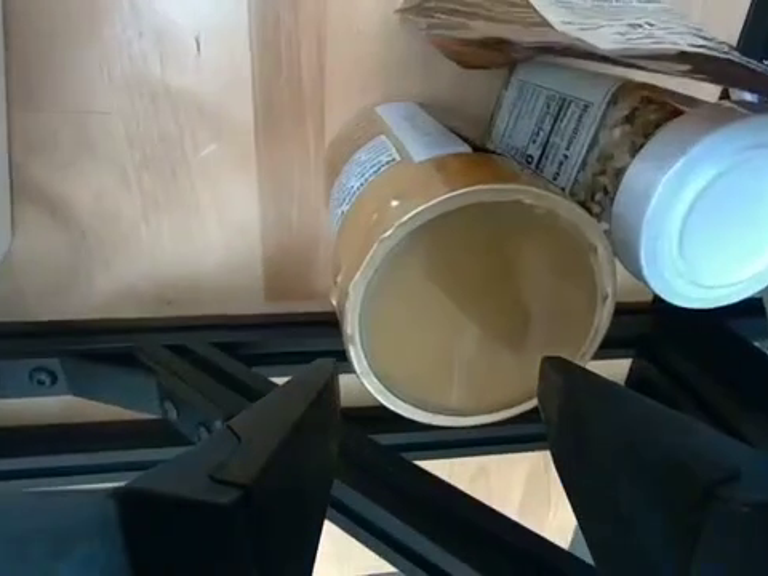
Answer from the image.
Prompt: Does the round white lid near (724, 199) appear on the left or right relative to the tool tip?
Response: right

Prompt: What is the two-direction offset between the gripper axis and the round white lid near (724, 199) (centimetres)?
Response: 6.0 to the right; 3.7 up

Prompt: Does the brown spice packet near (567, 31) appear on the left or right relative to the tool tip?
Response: right

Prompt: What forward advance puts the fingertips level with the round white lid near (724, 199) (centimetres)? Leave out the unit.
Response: 1.1

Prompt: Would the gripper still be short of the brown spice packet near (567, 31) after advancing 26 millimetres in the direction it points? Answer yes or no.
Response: No

